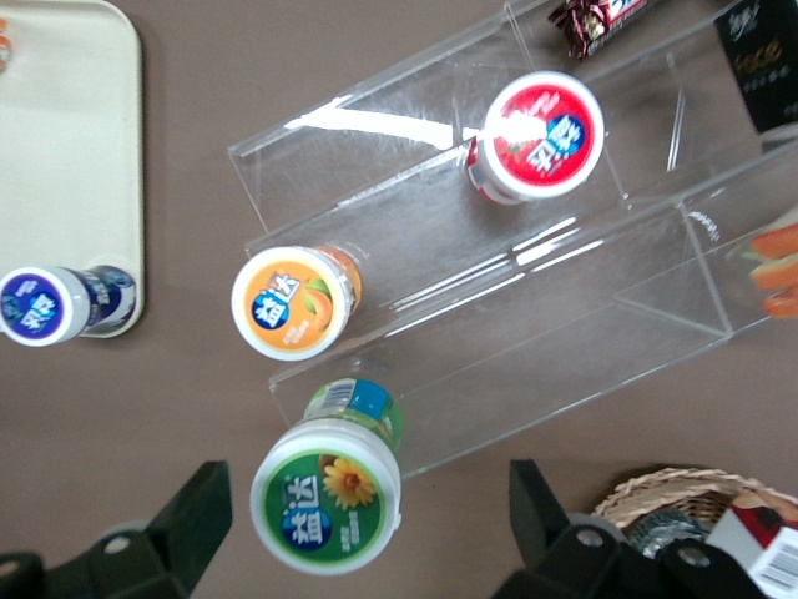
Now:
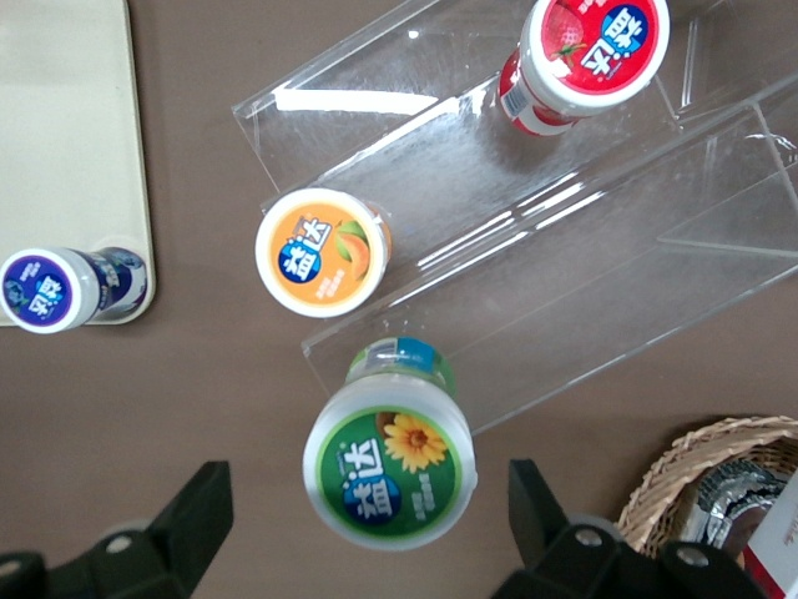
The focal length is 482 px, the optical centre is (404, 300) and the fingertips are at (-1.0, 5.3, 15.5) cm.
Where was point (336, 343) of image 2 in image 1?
[300, 380]
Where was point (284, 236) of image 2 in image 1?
[258, 287]
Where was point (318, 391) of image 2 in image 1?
[280, 420]
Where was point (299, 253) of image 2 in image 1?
[270, 304]
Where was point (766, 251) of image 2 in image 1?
[692, 324]
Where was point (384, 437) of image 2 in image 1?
[323, 476]
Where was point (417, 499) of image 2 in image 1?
[344, 533]
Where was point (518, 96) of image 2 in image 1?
[479, 172]
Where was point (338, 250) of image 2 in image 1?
[305, 303]
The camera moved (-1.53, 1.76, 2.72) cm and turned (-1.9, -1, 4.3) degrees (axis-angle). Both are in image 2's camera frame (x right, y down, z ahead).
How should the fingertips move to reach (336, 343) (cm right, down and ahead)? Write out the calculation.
In image 1: (300, 380)
Lens distortion: small
Corrected for the turn = (300, 380) rotated by (1.9, 1, -4.3) degrees = (315, 371)
Parallax in y = 371 − 343 = 28 px
Pixels from centre = 371 − 300 = 71 px
Depth = (focal length × move down − pixels from centre × move ahead) ÷ parallax = (482 × 1.76 − 71 × 2.72) ÷ 28 = (848.32 − 193.12) ÷ 28 = 655.2 ÷ 28 = 23.4 cm
Right of the camera = (x − centre x) × depth ÷ focal length = (336 − 404) × 23.4 ÷ 482 = -3.3 cm
Down from the camera = (y − centre y) × depth ÷ focal length = (343 − 300) × 23.4 ÷ 482 = 2.1 cm
From the fingertips = (right, down, depth) − fingertips = (-3.3, 2.1, 23.4) − (-1.0, 5.3, 15.5) = (-2.3, -3.2, 7.9) cm
Would the fingertips close on that exact spot? no
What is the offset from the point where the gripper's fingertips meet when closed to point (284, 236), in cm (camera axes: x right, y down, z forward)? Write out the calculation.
In image 1: (258, 287)
Lens distortion: small
Corrected for the turn = (258, 287) rotated by (1.9, 1, -4.3) degrees = (266, 282)
Parallax in y = 282 − 236 = 46 px
Pixels from centre = 282 − 300 = -18 px
Depth = (focal length × move down − pixels from centre × move ahead) ÷ parallax = (482 × 1.76 − (-18) × 2.72) ÷ 46 = (848.32 − (-48.96)) ÷ 46 = 897.28 ÷ 46 = 19.5 cm
Right of the camera = (x − centre x) × depth ÷ focal length = (284 − 404) × 19.5 ÷ 482 = -4.9 cm
Down from the camera = (y − centre y) × depth ÷ focal length = (236 − 300) × 19.5 ÷ 482 = -2.6 cm
From the fingertips = (right, down, depth) − fingertips = (-4.9, -2.6, 19.5) − (-1.0, 5.3, 15.5) = (-3.9, -7.9, 4.0) cm
Would the fingertips close on that exact spot? no
